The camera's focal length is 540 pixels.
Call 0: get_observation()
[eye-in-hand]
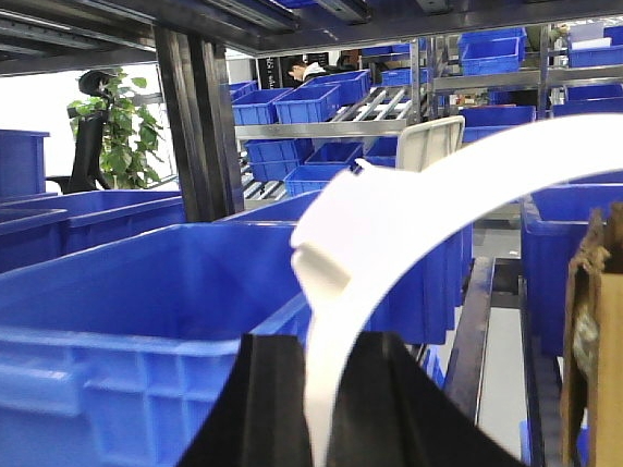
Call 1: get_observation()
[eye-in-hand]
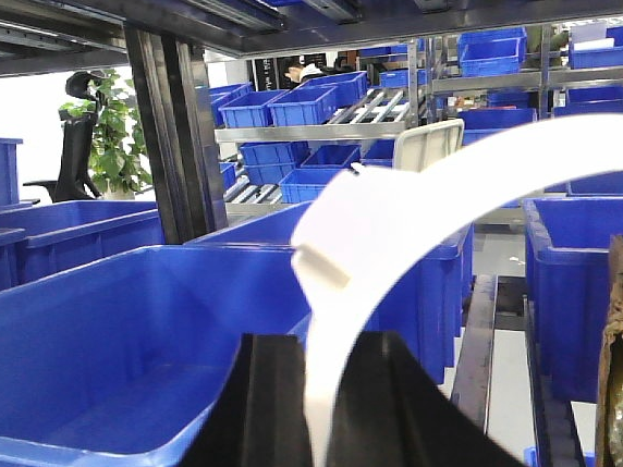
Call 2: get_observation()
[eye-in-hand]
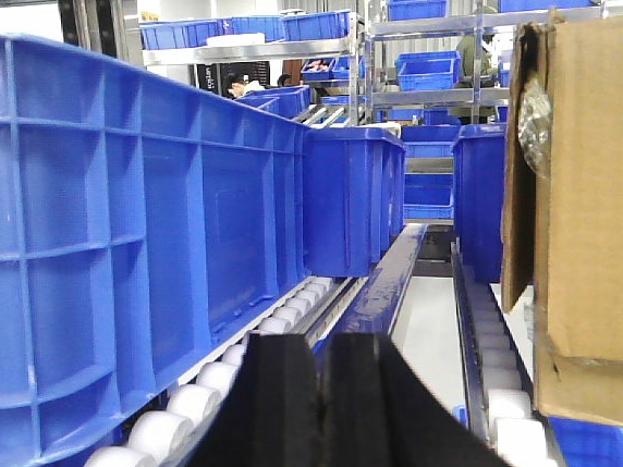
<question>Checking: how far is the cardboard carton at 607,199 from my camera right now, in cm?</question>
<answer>25 centimetres.</answer>
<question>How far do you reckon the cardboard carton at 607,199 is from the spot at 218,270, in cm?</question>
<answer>24 centimetres.</answer>
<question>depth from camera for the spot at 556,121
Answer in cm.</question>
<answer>25 centimetres.</answer>
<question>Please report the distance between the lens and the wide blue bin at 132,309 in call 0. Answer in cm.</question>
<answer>67 centimetres.</answer>
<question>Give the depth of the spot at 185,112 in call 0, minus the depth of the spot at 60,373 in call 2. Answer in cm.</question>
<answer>74 centimetres.</answer>
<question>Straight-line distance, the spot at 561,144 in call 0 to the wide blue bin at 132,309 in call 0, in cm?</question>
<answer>64 centimetres.</answer>
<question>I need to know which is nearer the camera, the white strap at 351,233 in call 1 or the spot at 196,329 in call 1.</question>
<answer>The white strap at 351,233 in call 1.</answer>
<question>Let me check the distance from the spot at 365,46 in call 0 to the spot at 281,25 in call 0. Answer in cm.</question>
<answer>16 centimetres.</answer>
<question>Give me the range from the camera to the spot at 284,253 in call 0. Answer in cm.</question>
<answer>73 centimetres.</answer>
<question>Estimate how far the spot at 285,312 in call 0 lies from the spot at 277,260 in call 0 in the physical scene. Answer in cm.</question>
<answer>35 centimetres.</answer>
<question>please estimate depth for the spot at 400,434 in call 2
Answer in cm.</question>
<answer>8 centimetres.</answer>
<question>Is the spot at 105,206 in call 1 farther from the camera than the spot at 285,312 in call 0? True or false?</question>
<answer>True.</answer>
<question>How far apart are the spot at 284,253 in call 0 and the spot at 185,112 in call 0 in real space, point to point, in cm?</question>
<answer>39 centimetres.</answer>
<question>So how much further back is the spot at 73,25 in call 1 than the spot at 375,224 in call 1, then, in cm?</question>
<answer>74 centimetres.</answer>
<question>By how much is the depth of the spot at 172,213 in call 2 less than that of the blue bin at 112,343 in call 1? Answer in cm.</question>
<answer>32 centimetres.</answer>
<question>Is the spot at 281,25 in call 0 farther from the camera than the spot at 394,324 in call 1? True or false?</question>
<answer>True.</answer>
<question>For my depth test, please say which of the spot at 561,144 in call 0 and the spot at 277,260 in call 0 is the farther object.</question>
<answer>The spot at 277,260 in call 0.</answer>
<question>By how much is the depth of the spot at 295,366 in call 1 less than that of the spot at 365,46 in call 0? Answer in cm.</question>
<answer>91 centimetres.</answer>
